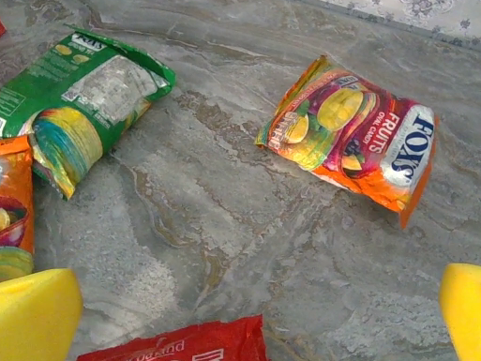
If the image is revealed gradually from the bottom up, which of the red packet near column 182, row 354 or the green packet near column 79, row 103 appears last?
the green packet
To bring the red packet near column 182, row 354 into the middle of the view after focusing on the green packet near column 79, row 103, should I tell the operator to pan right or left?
right
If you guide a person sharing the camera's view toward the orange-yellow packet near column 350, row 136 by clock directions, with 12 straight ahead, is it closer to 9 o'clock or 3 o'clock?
3 o'clock
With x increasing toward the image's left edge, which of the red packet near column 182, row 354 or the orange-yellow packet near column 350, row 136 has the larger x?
the red packet
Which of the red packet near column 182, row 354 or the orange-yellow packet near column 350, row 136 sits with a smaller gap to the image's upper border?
the orange-yellow packet
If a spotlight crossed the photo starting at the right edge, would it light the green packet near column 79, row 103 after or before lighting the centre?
after
